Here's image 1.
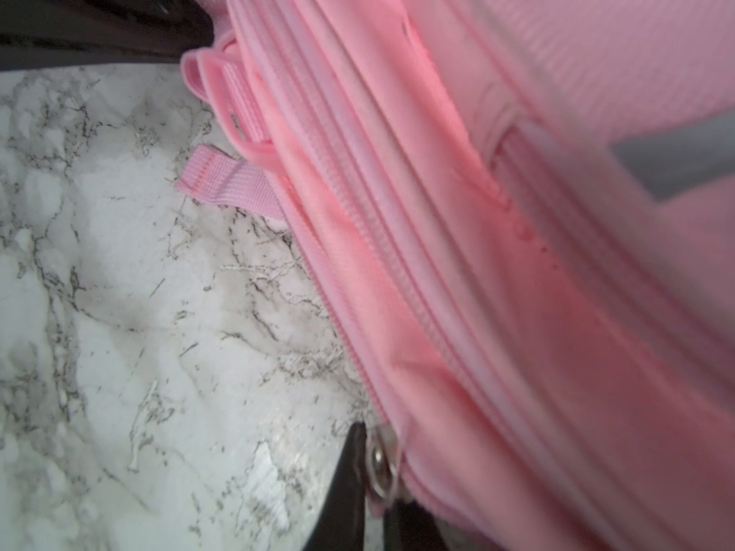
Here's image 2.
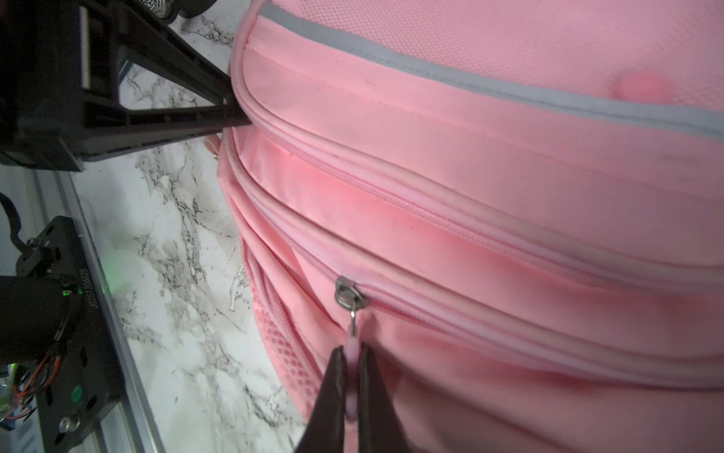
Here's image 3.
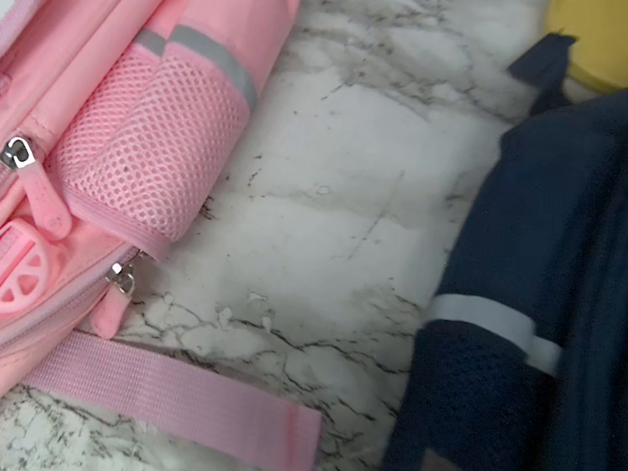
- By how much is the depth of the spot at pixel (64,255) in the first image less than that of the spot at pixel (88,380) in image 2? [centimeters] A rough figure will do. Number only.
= 3
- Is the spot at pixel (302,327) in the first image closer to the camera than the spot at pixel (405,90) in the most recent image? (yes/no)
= Yes
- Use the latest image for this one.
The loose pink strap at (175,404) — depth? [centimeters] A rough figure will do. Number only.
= 17
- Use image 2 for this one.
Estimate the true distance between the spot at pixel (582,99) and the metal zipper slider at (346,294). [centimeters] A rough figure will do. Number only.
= 11
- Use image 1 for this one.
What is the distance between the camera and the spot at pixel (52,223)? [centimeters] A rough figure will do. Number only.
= 18
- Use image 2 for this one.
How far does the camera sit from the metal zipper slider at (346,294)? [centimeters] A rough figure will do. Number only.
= 10
